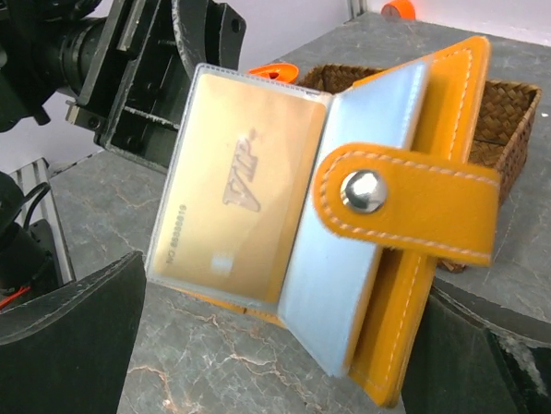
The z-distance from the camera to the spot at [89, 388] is 9.9 centimeters.
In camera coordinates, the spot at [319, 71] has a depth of 52.5 centimeters.
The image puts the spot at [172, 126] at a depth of 19.5 centimeters.
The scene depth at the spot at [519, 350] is 6.6 centimeters.
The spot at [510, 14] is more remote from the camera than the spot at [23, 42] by 36.7 centimeters.
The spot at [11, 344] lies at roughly 6.8 centimeters from the camera.
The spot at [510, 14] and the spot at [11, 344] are 76.5 centimeters apart.
